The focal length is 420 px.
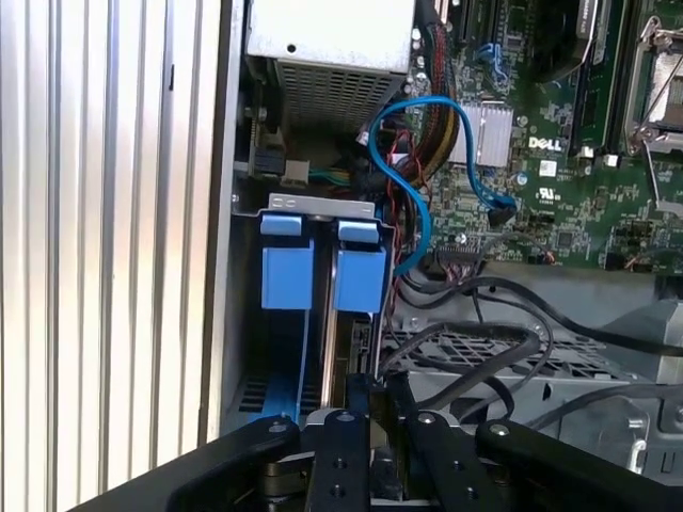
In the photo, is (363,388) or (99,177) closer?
(363,388)

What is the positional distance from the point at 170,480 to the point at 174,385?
0.271 metres

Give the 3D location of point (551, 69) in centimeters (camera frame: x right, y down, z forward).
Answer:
(13.6, -12.4, 27.1)

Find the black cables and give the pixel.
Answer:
(508,283)

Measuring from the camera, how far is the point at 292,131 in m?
0.293

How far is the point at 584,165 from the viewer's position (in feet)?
1.066

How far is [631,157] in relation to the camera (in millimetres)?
328

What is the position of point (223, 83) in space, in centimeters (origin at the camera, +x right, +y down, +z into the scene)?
(-4.3, -6.5, 15.4)

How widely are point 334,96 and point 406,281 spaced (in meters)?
0.160

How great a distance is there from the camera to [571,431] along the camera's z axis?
9.89 inches

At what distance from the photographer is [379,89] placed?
18.4 cm

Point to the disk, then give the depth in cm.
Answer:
[361, 278], 18.0 cm

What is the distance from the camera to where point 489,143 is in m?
0.309

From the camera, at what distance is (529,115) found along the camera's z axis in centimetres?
31.5

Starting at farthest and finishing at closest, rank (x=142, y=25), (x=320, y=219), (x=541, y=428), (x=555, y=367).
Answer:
(x=142, y=25) > (x=555, y=367) > (x=541, y=428) > (x=320, y=219)

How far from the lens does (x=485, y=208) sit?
12.67 inches

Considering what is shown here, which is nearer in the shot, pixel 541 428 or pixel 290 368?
pixel 541 428

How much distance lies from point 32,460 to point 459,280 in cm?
35.8

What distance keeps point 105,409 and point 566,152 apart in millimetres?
410
